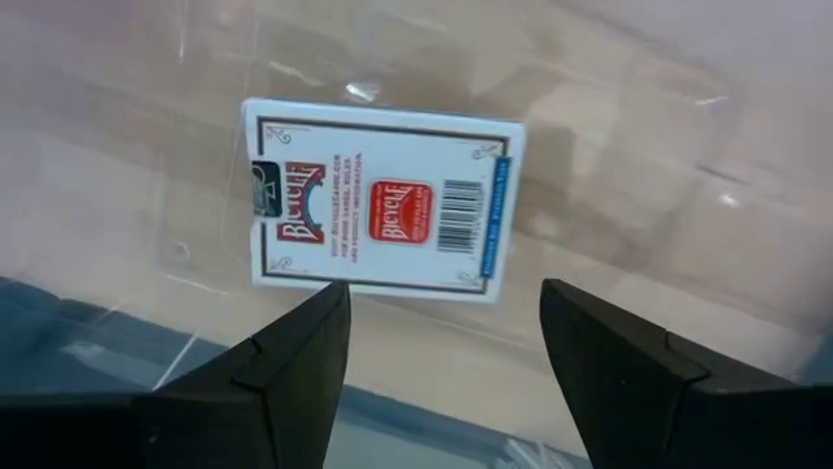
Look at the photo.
- fingertips to the red-and-white card box near <384, 202> under 40 mm?
A. No B. Yes
- A
